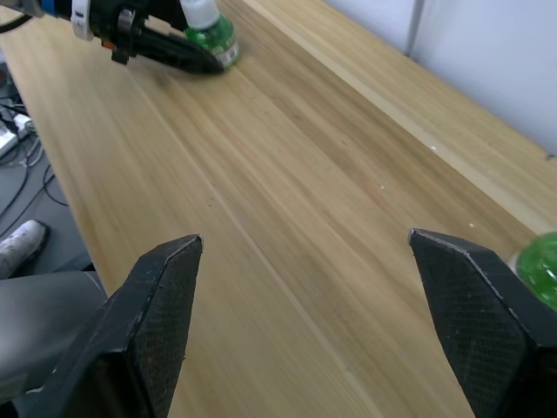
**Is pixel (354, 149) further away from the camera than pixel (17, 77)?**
No.

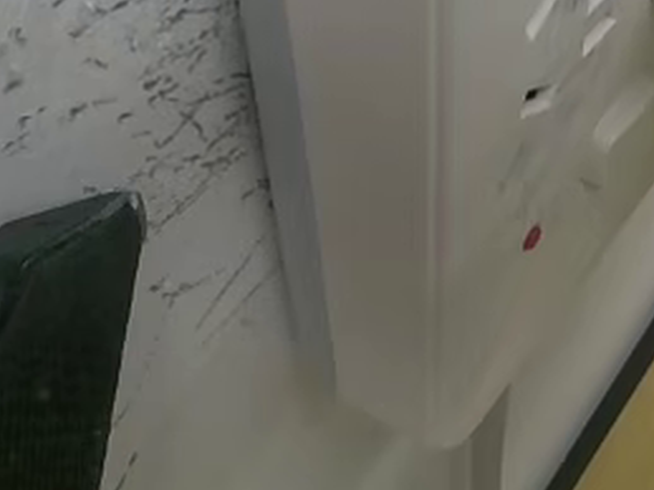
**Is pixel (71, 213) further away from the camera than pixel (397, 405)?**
No.

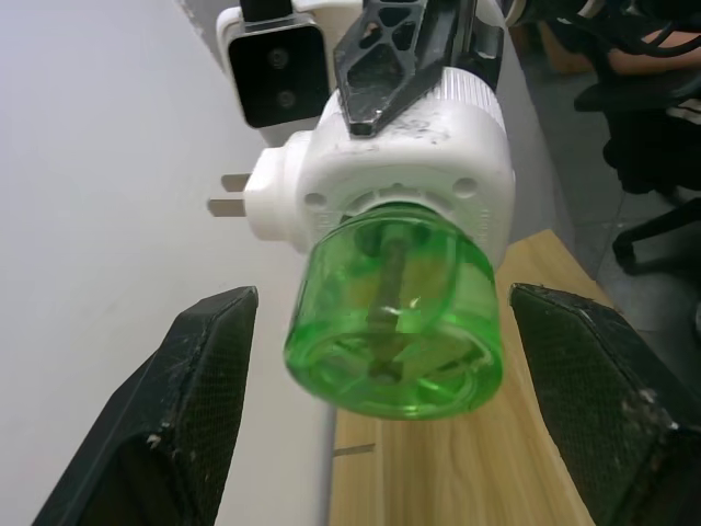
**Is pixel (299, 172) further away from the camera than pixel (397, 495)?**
No.

